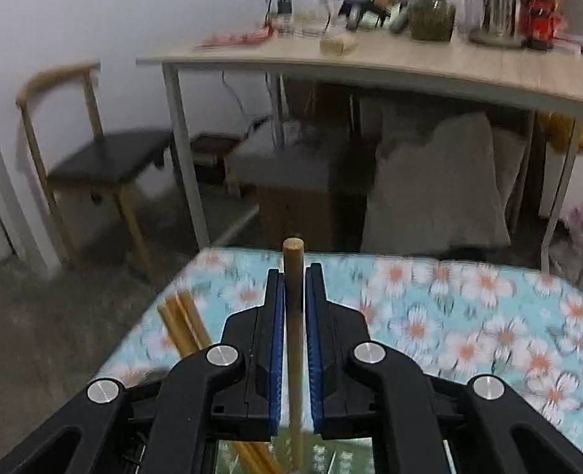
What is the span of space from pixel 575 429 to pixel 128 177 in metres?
1.132

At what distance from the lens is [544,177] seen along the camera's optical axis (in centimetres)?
124.8

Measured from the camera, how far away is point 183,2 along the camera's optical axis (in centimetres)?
148.9

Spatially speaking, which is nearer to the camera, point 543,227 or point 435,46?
point 435,46

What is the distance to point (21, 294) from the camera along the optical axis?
119.5cm

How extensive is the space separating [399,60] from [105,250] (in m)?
1.270

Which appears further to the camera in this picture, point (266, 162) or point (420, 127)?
point (420, 127)

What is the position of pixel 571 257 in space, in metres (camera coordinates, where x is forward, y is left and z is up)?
(1.159, -1.029, -0.111)

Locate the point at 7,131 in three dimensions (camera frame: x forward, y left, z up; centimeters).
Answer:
(100.9, 95.7, 31.9)

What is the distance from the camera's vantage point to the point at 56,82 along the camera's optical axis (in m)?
1.105

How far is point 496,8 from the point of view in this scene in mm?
788

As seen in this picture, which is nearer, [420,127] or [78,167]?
[78,167]

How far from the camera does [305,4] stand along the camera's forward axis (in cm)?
133.2

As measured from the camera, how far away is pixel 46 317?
1.116m

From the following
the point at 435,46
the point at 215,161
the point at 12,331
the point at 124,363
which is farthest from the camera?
the point at 215,161

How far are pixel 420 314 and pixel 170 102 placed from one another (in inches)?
34.03

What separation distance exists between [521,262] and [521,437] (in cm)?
138.0

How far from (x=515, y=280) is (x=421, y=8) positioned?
0.733m

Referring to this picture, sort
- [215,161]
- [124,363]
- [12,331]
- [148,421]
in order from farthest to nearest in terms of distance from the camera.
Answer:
1. [215,161]
2. [12,331]
3. [124,363]
4. [148,421]

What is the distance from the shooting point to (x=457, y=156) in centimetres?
116.7

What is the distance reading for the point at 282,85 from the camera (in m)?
1.555

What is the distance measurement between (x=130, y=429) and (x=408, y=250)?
1285 millimetres

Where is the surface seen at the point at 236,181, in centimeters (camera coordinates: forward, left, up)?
(116.5, 16.8, 16.8)
